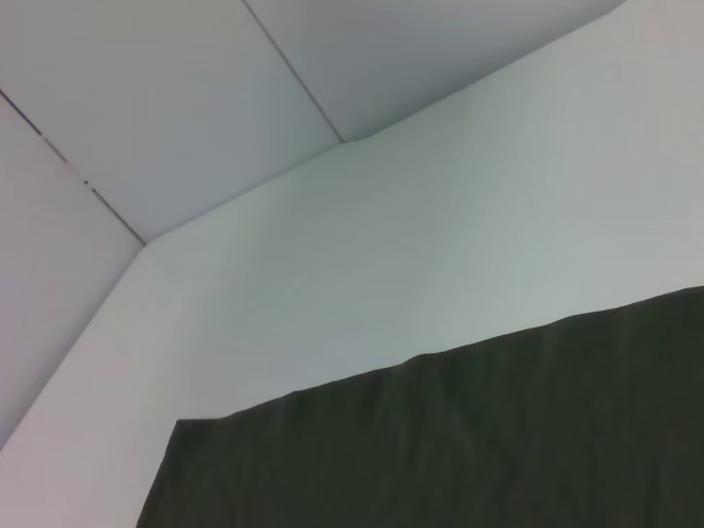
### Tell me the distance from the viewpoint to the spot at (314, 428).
0.539m

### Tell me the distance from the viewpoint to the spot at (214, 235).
1.014m

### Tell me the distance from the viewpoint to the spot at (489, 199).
0.640m

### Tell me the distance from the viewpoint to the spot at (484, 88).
0.838m

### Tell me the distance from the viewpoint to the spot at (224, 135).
1.011m

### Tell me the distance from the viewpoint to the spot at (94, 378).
0.890m

